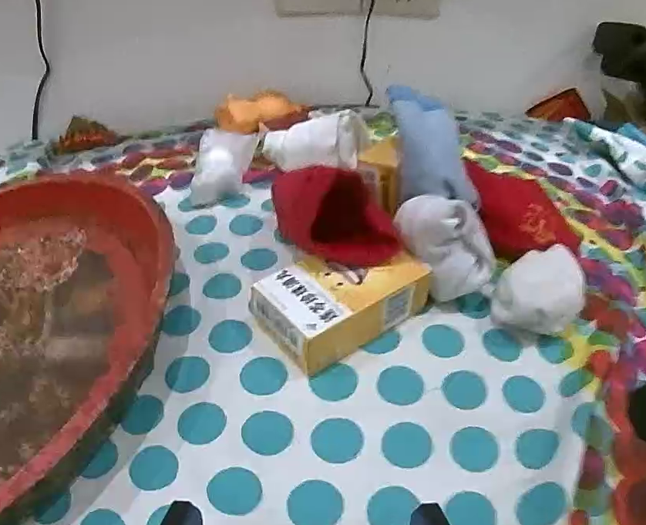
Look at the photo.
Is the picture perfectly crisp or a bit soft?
A bit soft
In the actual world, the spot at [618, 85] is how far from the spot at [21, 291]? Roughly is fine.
71cm
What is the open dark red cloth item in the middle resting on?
A yellow box
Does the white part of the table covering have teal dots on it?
Yes, it does
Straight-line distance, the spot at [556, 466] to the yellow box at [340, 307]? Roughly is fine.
13cm
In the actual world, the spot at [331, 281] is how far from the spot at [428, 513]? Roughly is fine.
16cm
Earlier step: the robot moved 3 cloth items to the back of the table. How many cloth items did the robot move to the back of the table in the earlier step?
The robot moved 3 cloth items.
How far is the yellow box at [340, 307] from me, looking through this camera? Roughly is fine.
23cm
